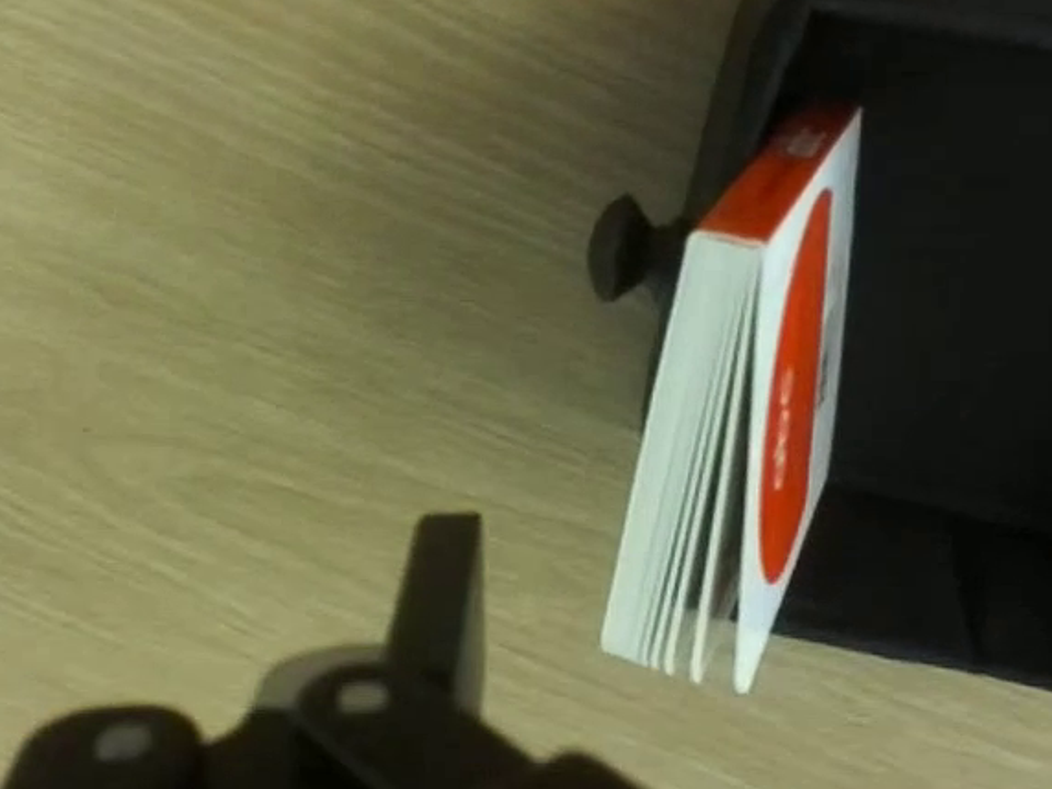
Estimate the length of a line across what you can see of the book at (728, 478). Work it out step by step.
True size ~ 12.1 cm
Edge pixels: (688, 678), (804, 110)
Size in pixels = sqrt((804 - 688)**2 + (678 - 110)**2) = 580 px
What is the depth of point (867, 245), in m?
0.32
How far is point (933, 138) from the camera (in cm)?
30.6
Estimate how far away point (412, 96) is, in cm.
31.4
